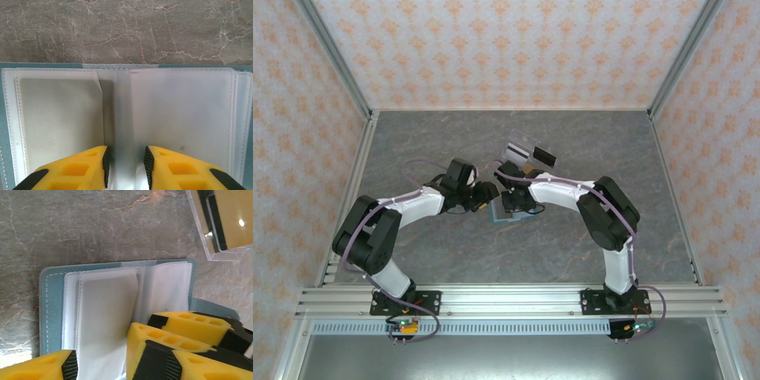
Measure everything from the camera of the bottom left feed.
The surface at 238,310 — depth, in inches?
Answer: The estimated depth of the surface at 238,310 from the camera is 14.6 in.
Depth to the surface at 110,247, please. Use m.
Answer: In camera coordinates, the surface at 110,247 has a depth of 0.140 m.
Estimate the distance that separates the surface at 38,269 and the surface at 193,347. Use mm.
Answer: A string stretched from the surface at 38,269 to the surface at 193,347 would measure 98 mm.
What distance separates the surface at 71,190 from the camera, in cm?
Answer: Looking through the camera, the surface at 71,190 is about 11.2 cm away.
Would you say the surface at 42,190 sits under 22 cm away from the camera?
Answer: Yes
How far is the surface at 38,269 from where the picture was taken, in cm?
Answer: Measured from the camera, the surface at 38,269 is 10.9 cm away.
